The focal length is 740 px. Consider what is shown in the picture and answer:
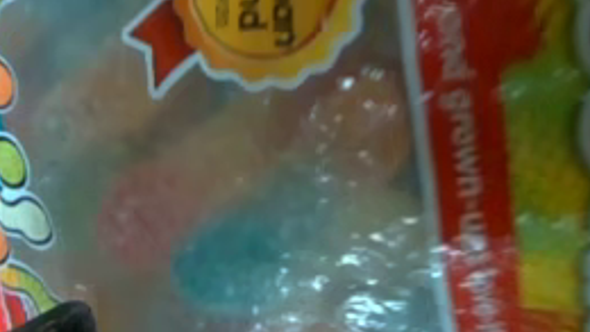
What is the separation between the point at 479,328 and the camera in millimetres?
109

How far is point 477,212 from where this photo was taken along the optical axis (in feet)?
0.335

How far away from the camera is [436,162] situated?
0.102m

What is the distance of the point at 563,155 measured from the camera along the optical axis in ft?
0.307

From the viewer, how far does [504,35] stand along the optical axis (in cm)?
9.1
